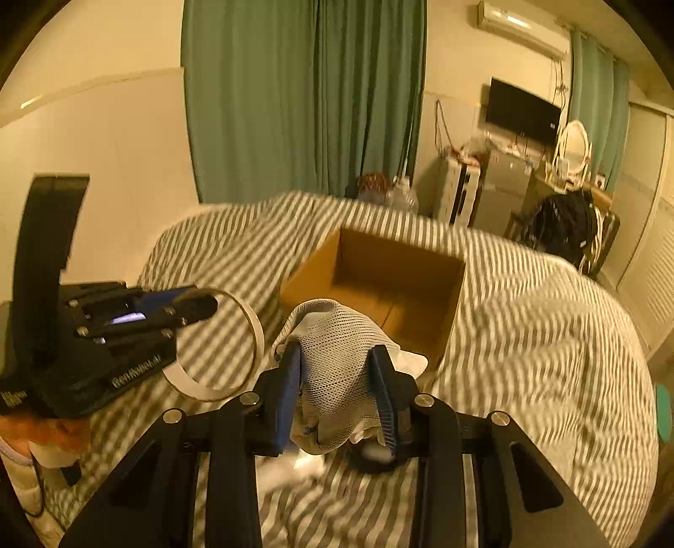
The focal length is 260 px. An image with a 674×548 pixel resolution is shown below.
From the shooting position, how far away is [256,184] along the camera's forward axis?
1.372m

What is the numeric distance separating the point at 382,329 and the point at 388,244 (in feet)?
0.449

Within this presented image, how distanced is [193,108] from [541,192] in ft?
7.796

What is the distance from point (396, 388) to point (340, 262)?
393 millimetres

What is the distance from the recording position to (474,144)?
173.1 cm

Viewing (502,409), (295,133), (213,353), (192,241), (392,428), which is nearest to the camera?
(392,428)

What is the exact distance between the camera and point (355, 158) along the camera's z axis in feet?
7.384

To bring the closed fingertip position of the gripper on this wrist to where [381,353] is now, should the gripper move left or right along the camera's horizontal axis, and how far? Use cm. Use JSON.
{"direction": "right", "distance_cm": 1.9}

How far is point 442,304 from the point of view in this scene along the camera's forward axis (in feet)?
1.410

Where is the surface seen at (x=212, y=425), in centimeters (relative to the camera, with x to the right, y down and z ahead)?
(-3.9, 4.5, 6.5)

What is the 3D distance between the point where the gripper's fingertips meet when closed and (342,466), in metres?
0.218

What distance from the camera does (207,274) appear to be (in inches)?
14.24

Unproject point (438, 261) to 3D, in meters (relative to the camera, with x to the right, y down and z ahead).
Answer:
(0.162, -0.033, 0.392)

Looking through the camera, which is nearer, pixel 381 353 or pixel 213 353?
pixel 381 353

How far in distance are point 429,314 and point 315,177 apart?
218.8 centimetres

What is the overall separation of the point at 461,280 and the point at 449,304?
0.059 m

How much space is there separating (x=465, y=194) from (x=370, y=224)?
151.4 centimetres

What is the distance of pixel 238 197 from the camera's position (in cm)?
123.7

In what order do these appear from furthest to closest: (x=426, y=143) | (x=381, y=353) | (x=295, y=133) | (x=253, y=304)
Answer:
(x=426, y=143) > (x=295, y=133) > (x=253, y=304) > (x=381, y=353)

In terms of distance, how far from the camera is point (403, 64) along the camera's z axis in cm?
155.9

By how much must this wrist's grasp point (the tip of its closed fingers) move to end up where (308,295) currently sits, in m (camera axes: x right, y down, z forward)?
(-0.045, -0.016, 0.264)

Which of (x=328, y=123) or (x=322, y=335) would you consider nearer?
(x=322, y=335)

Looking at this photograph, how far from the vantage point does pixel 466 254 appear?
20.59 inches

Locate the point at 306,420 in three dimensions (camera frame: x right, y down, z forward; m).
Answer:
(-0.016, 0.071, 0.120)

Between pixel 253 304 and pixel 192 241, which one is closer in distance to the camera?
pixel 253 304

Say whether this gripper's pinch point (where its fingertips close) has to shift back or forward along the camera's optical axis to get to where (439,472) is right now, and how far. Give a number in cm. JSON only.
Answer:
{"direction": "back", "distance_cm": 8.2}

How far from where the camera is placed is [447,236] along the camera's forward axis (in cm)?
57.7
